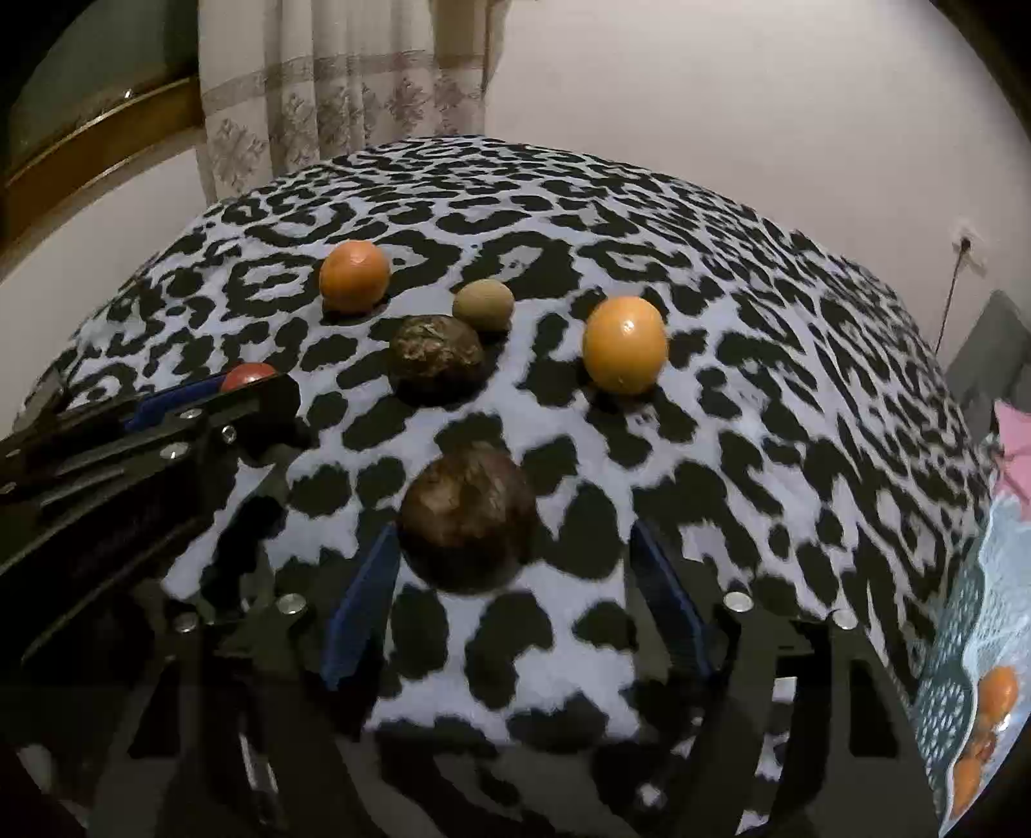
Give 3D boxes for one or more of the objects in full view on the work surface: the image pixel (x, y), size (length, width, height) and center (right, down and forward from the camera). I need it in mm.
dark brown round fruit: [467, 520], [39, 36, 25], [-14, 32, 114] mm
dark brown round fruit: [433, 357], [36, 31, 21], [-31, -23, 156] mm

